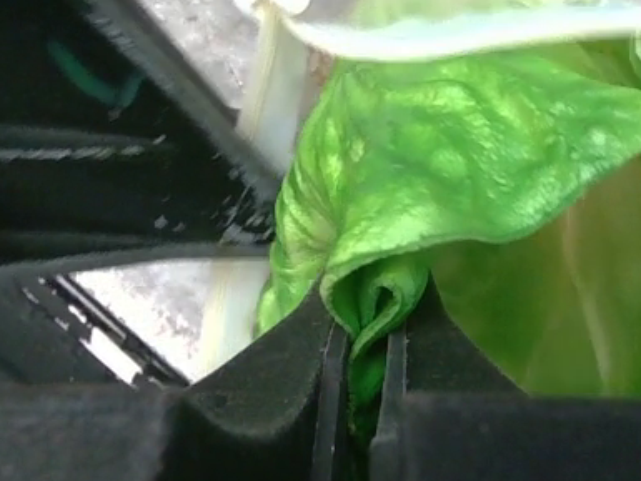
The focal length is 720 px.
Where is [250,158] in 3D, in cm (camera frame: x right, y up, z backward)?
(-1.4, 1.7, -14.9)

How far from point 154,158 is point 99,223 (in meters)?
0.017

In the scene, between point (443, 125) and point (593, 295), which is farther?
point (593, 295)

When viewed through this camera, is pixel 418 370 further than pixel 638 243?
No

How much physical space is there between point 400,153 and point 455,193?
13 mm

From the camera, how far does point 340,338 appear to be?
0.099 meters

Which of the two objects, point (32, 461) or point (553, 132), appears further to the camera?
point (553, 132)

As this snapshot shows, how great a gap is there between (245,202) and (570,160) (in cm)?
6.9

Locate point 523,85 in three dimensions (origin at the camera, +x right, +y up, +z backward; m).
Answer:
(0.035, 0.027, -0.121)

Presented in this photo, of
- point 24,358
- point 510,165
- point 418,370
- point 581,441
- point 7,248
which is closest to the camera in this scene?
point 581,441

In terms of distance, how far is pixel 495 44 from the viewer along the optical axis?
126 mm

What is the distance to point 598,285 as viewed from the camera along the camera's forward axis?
14.5 centimetres

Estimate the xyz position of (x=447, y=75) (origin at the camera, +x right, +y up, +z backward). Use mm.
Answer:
(23, 29, -125)

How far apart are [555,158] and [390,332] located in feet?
0.130

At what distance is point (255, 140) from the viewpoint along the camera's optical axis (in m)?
0.151

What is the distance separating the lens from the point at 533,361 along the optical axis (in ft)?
0.464

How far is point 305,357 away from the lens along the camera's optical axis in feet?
0.302

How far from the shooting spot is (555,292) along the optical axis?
14.4 centimetres

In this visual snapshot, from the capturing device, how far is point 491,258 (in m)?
0.139

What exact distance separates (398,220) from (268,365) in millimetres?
31

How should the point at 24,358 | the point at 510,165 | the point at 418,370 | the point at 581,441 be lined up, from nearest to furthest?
the point at 581,441
the point at 418,370
the point at 510,165
the point at 24,358

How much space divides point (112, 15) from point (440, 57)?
2.23 inches

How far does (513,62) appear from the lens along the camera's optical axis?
12.5 centimetres
